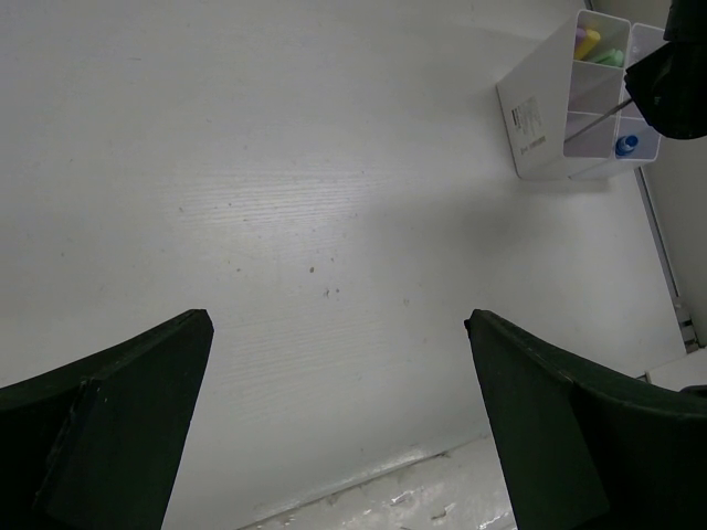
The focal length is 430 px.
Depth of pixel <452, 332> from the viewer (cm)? 47.7 cm
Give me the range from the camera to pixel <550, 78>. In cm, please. 50.4 cm
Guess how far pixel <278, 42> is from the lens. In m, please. 0.457 m
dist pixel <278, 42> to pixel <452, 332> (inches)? 14.3 in
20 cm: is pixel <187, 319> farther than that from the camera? no
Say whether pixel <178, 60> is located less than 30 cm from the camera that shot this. no
